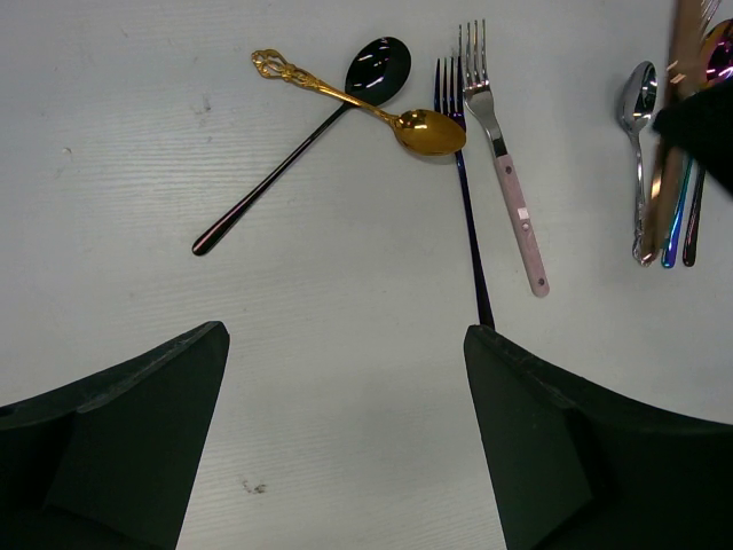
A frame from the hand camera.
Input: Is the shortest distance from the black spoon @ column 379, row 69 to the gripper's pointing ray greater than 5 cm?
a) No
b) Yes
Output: a
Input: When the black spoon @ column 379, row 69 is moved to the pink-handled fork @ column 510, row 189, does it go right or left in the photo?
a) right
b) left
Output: a
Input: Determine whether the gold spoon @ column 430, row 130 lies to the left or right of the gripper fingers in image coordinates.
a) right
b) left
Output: a
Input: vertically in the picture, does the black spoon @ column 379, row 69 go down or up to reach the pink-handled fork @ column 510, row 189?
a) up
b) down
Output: b
